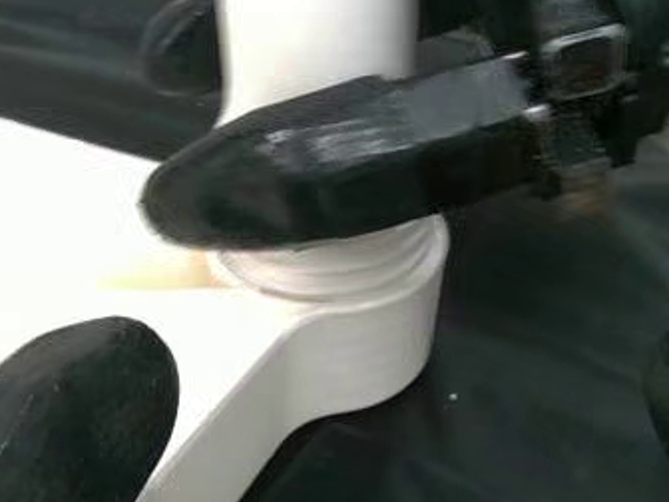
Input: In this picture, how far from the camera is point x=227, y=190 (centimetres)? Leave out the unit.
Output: 12
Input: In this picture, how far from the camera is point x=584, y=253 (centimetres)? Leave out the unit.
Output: 23
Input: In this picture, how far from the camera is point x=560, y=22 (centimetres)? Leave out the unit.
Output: 12
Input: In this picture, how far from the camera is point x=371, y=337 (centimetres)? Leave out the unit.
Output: 17
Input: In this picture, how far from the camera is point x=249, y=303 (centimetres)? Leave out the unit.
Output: 17
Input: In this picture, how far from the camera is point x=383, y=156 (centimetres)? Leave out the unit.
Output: 12
